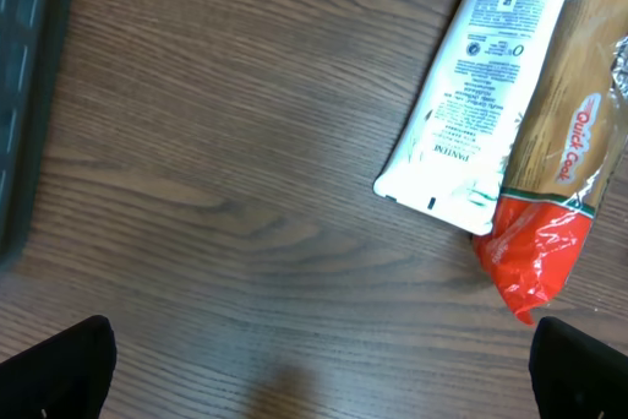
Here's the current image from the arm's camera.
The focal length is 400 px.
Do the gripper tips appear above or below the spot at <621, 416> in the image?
Above.
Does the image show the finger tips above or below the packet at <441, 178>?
Below.
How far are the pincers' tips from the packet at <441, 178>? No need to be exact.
17 cm.
